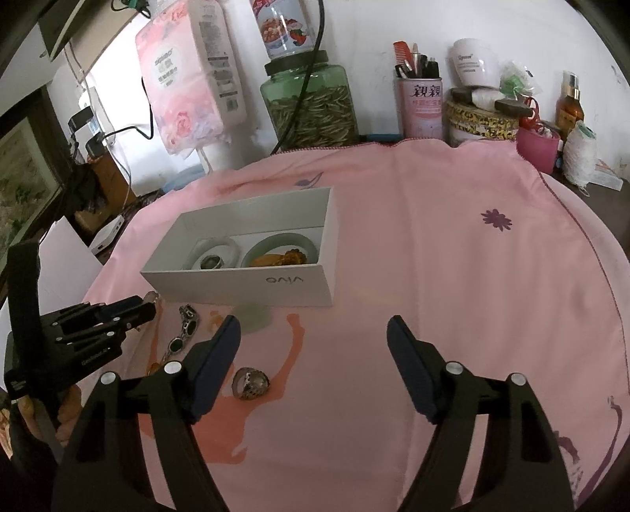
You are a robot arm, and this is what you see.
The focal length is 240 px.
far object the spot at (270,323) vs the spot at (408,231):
spot at (408,231)
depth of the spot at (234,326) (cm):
10.1
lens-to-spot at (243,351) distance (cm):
16.7
